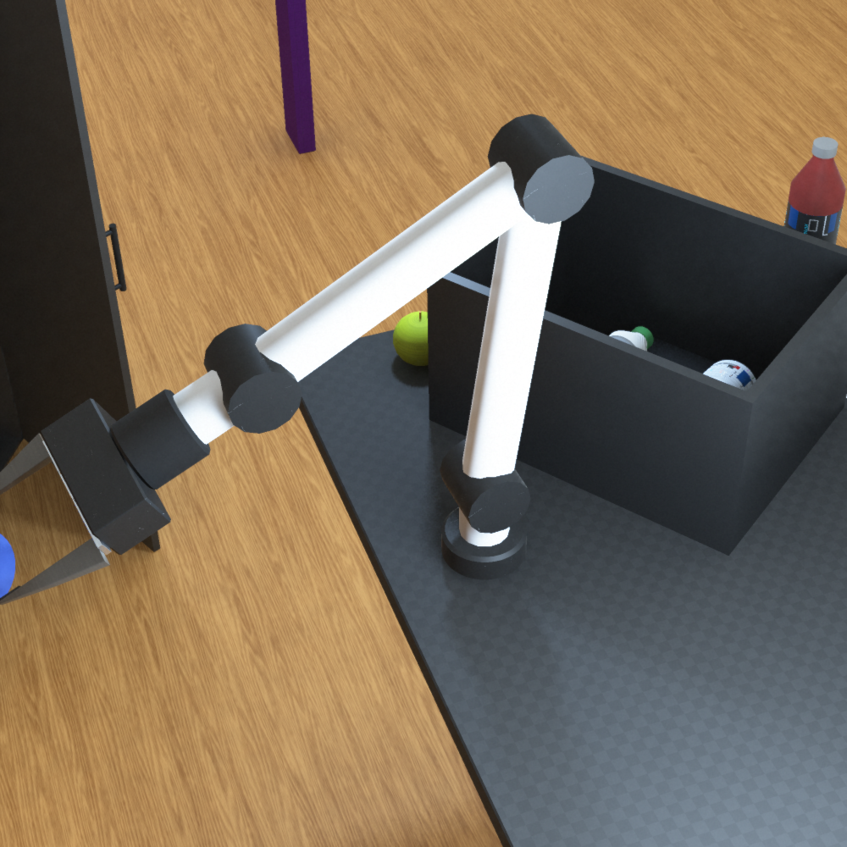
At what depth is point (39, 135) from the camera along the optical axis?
2411 mm

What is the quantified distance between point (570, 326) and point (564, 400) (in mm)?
100

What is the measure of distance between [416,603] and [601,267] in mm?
551

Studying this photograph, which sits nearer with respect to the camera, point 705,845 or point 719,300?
point 705,845

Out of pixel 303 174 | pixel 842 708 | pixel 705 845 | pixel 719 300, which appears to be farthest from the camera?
pixel 303 174

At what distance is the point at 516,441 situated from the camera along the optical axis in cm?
166.9

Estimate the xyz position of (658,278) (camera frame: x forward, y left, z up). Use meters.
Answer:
(2.006, -0.289, 0.179)

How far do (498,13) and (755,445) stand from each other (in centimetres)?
288.6

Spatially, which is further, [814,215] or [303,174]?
[303,174]

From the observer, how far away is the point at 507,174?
4.817ft

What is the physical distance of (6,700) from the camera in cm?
263.0

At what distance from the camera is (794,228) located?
207.4 cm

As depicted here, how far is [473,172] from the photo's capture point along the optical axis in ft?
12.392

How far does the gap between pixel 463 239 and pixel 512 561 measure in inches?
16.67

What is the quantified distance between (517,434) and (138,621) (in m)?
1.276

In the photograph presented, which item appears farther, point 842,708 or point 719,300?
point 719,300

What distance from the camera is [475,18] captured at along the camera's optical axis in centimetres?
433.9

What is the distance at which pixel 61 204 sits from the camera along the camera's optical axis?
2.468 metres

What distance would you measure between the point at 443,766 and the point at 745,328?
92.2cm

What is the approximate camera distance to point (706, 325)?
6.570 feet

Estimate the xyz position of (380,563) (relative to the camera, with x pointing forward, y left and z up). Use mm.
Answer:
(1781, 47, -153)

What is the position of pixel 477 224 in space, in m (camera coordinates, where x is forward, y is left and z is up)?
(1.472, -0.049, 0.179)

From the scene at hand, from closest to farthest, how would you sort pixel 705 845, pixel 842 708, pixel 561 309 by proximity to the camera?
pixel 705 845 < pixel 842 708 < pixel 561 309
